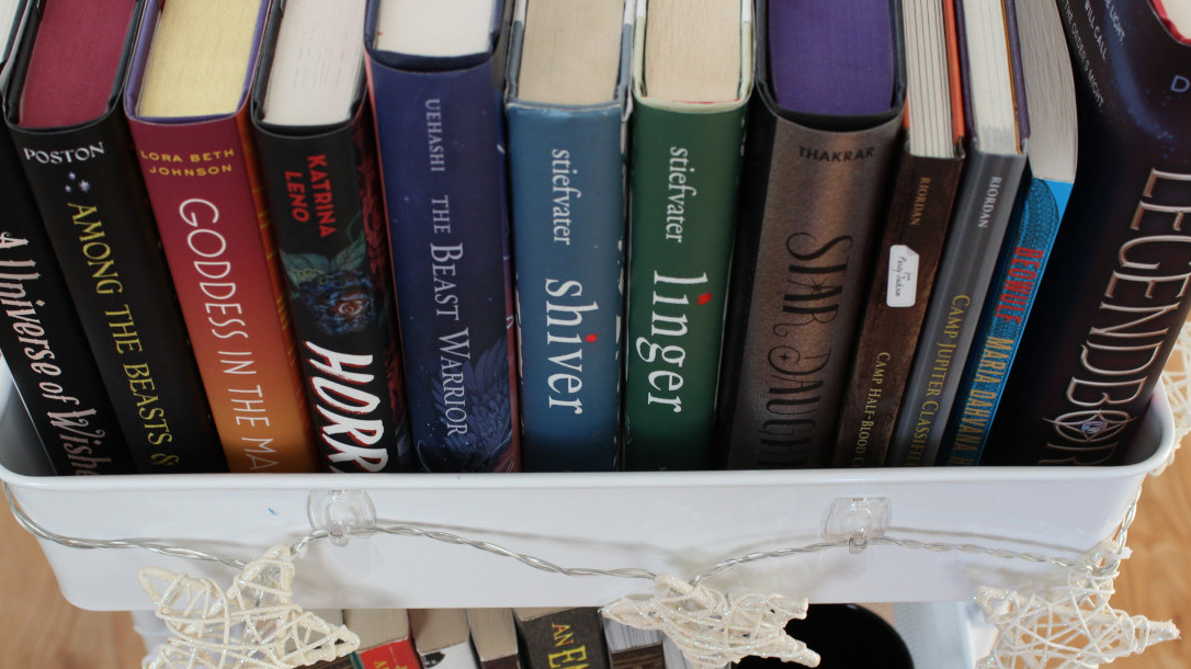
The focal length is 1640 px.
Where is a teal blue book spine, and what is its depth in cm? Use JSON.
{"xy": [568, 280], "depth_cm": 49.5}
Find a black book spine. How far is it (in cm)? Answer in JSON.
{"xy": [340, 288], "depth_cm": 48.7}
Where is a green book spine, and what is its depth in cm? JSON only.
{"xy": [678, 281], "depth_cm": 49.8}
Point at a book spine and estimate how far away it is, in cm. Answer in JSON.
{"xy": [452, 261], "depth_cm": 48.6}
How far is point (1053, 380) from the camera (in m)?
0.518
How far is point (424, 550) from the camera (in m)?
0.537
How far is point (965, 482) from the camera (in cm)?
50.9
